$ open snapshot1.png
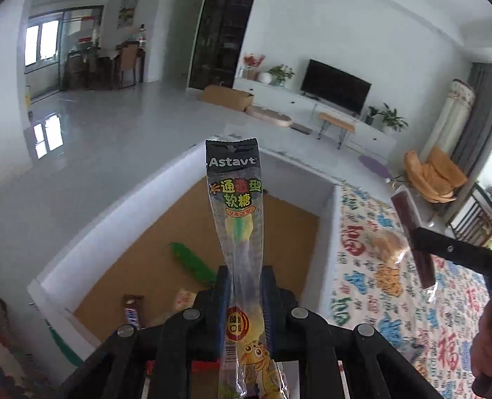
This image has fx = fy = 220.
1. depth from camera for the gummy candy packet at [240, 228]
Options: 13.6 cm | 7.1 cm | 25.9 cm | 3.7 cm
13.6 cm
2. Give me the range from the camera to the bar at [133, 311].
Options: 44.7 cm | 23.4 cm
23.4 cm
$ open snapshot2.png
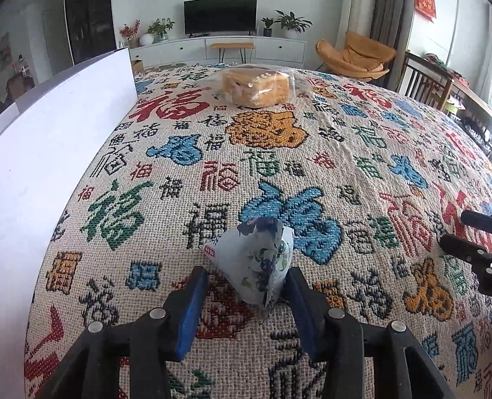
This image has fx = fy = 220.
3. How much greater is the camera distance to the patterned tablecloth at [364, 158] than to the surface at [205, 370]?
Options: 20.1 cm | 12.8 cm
12.8 cm
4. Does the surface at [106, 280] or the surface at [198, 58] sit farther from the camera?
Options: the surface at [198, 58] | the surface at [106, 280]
the surface at [198, 58]
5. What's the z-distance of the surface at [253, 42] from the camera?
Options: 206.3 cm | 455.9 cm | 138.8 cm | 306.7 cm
206.3 cm
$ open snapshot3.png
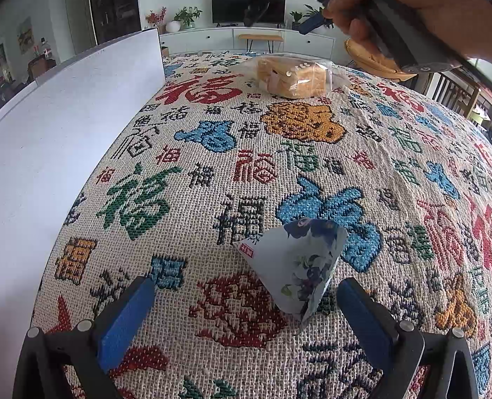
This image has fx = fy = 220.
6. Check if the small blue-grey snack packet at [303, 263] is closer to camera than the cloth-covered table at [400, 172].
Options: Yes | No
Yes
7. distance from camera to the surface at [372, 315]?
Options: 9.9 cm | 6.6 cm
6.6 cm
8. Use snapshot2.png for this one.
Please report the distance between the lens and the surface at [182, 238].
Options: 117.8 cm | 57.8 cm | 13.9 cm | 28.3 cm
13.9 cm
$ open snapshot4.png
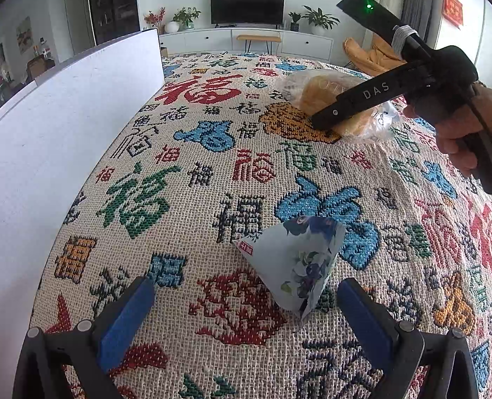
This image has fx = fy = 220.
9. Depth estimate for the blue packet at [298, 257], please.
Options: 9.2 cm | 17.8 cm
9.2 cm
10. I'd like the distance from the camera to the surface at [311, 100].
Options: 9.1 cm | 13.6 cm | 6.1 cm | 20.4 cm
20.4 cm
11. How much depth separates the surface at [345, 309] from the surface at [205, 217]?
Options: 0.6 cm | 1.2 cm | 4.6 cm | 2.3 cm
4.6 cm
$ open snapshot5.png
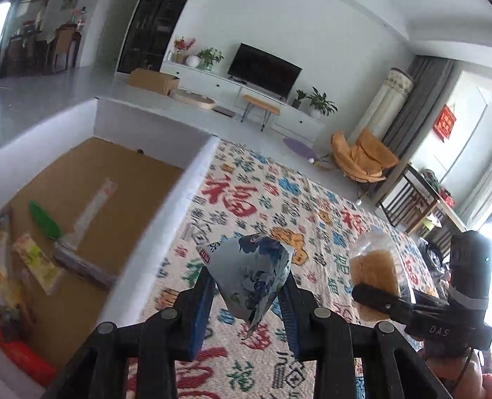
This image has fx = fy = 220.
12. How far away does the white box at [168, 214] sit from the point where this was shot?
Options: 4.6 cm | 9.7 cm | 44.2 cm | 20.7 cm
20.7 cm
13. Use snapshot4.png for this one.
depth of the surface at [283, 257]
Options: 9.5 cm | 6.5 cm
9.5 cm
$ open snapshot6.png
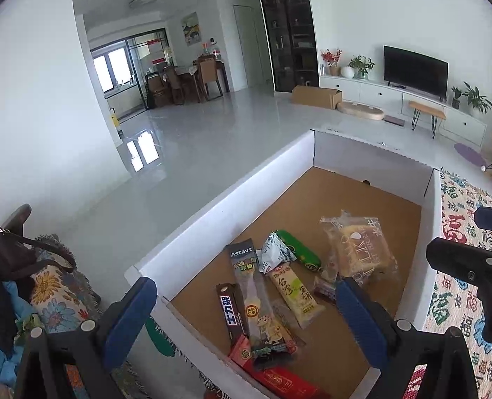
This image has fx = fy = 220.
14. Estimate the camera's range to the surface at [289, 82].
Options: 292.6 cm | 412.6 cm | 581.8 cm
292.6 cm
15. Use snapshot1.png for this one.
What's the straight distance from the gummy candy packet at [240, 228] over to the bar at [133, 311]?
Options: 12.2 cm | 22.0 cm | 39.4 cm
22.0 cm
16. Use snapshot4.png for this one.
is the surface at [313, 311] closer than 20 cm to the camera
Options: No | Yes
Yes
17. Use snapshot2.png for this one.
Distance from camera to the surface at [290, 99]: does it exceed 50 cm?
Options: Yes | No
No
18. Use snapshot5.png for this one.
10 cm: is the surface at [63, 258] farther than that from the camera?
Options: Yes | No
Yes
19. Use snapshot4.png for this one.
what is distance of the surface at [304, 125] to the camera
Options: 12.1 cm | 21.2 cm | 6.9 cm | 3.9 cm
21.2 cm
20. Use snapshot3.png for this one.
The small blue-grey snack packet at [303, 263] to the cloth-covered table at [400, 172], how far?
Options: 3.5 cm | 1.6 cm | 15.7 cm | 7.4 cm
15.7 cm
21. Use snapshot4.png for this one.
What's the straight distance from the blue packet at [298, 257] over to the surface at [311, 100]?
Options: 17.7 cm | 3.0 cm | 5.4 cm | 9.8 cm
17.7 cm
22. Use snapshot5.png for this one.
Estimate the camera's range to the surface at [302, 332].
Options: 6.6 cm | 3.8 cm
6.6 cm
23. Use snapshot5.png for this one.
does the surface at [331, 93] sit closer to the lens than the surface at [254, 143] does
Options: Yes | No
No
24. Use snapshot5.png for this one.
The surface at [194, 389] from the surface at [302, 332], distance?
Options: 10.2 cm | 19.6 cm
19.6 cm
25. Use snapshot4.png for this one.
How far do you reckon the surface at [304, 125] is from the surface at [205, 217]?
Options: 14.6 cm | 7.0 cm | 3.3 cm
14.6 cm
